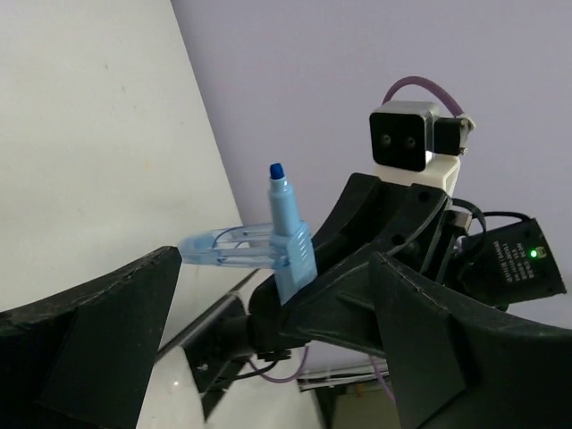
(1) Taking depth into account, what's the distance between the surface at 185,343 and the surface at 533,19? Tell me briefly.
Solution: 79.9 cm
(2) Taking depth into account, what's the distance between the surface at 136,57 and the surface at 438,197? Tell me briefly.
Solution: 56.7 cm
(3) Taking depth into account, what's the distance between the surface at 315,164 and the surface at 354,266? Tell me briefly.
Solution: 62.3 cm
